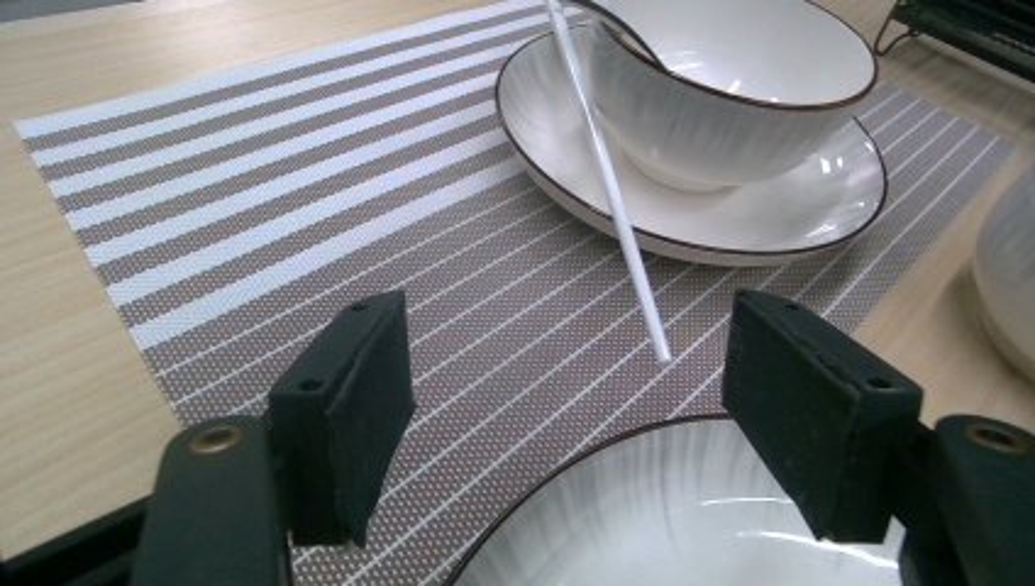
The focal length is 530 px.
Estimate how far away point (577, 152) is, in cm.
26.8
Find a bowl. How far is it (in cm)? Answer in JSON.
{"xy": [716, 115], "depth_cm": 18.3}
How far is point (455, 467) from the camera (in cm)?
16.2
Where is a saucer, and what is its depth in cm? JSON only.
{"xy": [767, 223], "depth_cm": 24.1}
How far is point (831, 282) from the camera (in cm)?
23.4
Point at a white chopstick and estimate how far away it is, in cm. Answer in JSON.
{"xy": [606, 162], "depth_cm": 20.6}
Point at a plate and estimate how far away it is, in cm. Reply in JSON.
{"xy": [667, 511], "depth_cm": 13.9}
